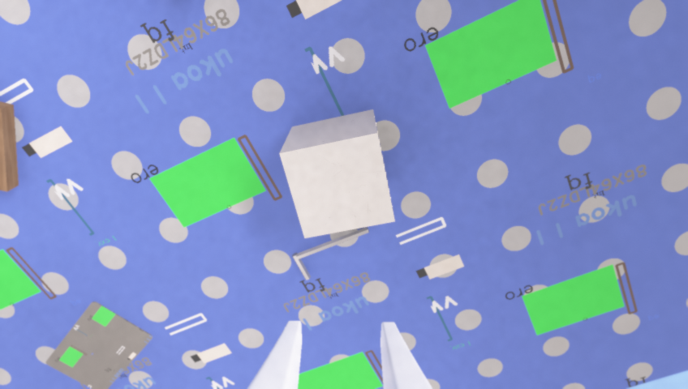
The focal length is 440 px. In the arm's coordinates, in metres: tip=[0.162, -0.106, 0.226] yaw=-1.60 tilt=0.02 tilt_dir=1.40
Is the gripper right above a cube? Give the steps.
Cube: at (337, 174)
Going straight down, the gripper lands at: (347, 156)
Gap right in the picture ≈ -0.006 m
Gap up in the picture ≈ -0.011 m
Picture right, in the arm's axes = (cos(yaw), sin(yaw)) = (cos(-1.60), sin(-1.60)) = (-0.029, -1.000)
Picture up, in the arm's axes = (-sin(yaw), cos(yaw)) = (1.000, -0.029)
Move = gap right × picture right + gap up × picture up = -0.006 × (-0.029, -1.000) + (-0.011) × (1.000, -0.029) = (-0.011, 0.006) m
Target = tip + move = (0.162, -0.106) + (-0.011, 0.006) = (0.151, -0.100) m
Distance to move = √((-0.011)² + 0.006²) = 0.013 m
Lined up (within 0.02 m)? 0.013 < 0.02, so yes
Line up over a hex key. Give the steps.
Hex key: at (324, 246)
Going straight down, the gripper lands at: (347, 156)
Gap right in the picture ≈ -0.016 m
Gap up in the picture ≈ -0.085 m
Picture right, in the arm's axes = (cos(yaw), sin(yaw)) = (cos(-1.60), sin(-1.60)) = (-0.029, -1.000)
Picture up, in the arm's axes = (-sin(yaw), cos(yaw)) = (1.000, -0.029)
Move = gap right × picture right + gap up × picture up = -0.016 × (-0.029, -1.000) + (-0.085) × (1.000, -0.029) = (-0.085, 0.018) m
Target = tip + move = (0.162, -0.106) + (-0.085, 0.018) = (0.077, -0.088) m
Distance to move = √((-0.085)² + 0.018²) = 0.087 m
Already lined up (within 0.02 m)? 0.087 ≥ 0.02, so no
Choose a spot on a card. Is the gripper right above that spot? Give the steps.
Card: at (98, 348)
Going straight down, the gripper lands at: (347, 156)
Gap right in the picture ≈ -0.202 m
Gap up in the picture ≈ -0.187 m
Picture right, in the arm's axes = (cos(yaw), sin(yaw)) = (cos(-1.60), sin(-1.60)) = (-0.029, -1.000)
Picture up, in the arm's axes = (-sin(yaw), cos(yaw)) = (1.000, -0.029)
Move = gap right × picture right + gap up × picture up = -0.202 × (-0.029, -1.000) + (-0.187) × (1.000, -0.029) = (-0.181, 0.207) m
Target = tip + move = (0.162, -0.106) + (-0.181, 0.207) = (-0.019, 0.101) m
Distance to move = √((-0.181)² + 0.207²) = 0.275 m
Lined up (within 0.02 m)? 0.275 ≥ 0.02, so no
